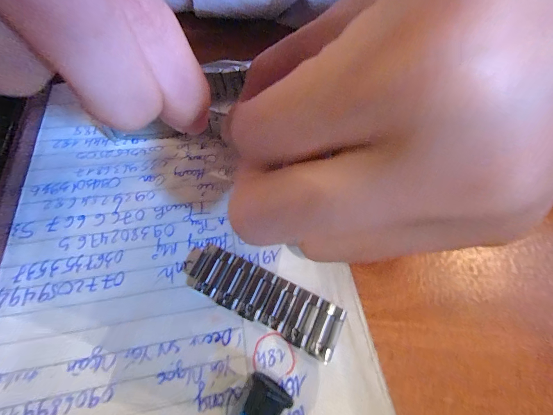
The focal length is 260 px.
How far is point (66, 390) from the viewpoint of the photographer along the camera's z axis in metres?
0.06

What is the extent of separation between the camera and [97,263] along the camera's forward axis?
0.08m

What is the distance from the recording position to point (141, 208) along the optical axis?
0.09 meters

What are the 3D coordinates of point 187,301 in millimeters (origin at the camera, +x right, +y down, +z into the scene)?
(-26, 27, 74)

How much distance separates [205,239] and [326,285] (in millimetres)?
41

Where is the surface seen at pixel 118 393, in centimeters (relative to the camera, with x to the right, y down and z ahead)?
(-3.9, 4.6, 6.3)

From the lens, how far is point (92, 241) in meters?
0.08

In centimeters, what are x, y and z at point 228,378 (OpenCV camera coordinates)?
(-1.2, 4.4, 6.6)

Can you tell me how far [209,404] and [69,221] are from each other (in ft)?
0.23

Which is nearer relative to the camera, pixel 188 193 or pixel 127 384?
pixel 127 384

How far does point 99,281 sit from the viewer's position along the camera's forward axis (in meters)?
0.07

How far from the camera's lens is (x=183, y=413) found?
62 millimetres

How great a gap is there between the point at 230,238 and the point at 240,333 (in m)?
0.03

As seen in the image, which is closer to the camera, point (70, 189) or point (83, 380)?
point (83, 380)

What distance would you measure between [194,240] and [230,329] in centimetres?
2.9

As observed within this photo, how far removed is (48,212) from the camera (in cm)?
8.3

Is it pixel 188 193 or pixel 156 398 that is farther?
pixel 188 193

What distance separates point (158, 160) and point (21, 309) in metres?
0.06

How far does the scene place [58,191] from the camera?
0.09m

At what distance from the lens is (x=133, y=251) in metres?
0.08

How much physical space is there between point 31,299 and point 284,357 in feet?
0.23
